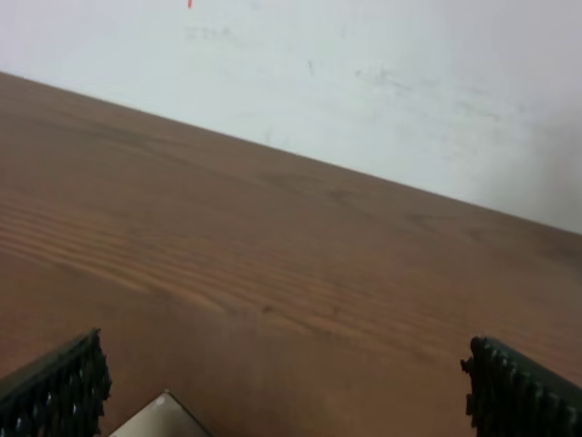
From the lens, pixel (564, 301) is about 45.8 cm away.
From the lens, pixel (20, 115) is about 48.9 cm away.
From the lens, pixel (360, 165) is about 61.8 cm away.
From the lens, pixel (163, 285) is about 32.2 cm away.
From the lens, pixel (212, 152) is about 54.5 cm away.
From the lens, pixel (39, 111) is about 51.2 cm away.
